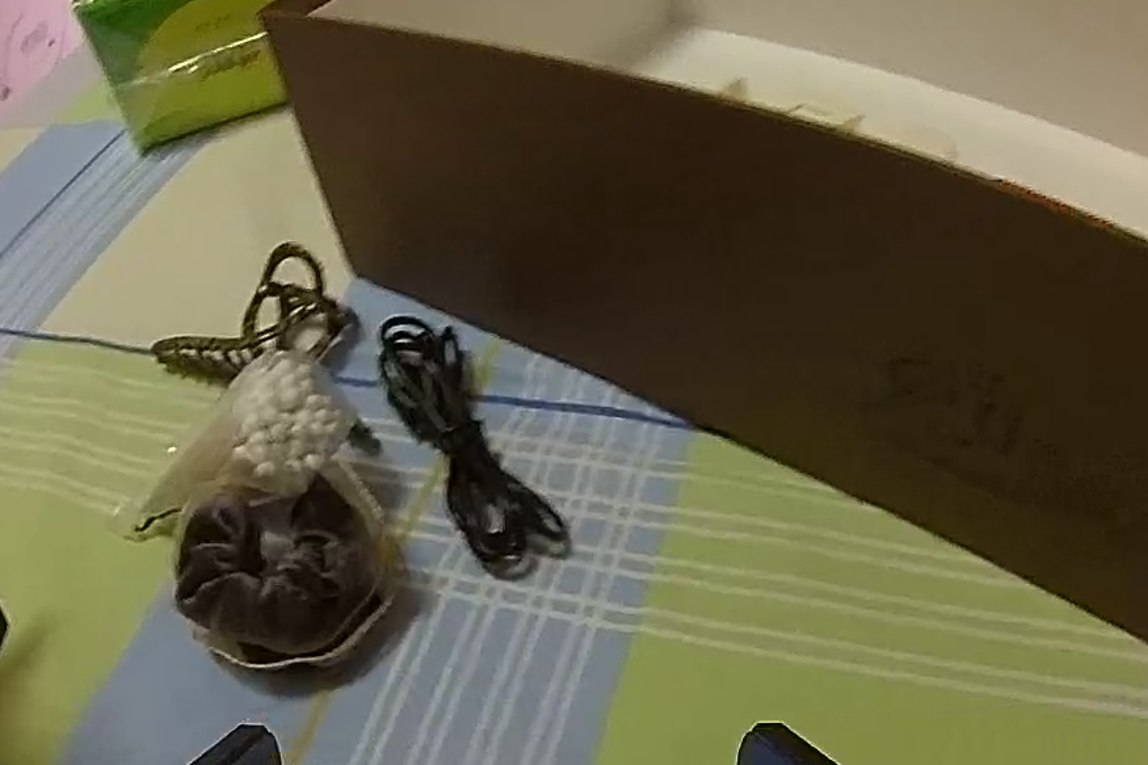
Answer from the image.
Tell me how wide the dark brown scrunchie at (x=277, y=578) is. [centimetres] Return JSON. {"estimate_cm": 5.5}
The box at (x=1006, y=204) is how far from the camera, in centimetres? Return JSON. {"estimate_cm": 16.7}
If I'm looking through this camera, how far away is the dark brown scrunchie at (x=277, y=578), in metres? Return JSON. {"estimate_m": 0.250}
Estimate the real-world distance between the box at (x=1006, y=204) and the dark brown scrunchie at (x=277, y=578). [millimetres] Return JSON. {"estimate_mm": 194}
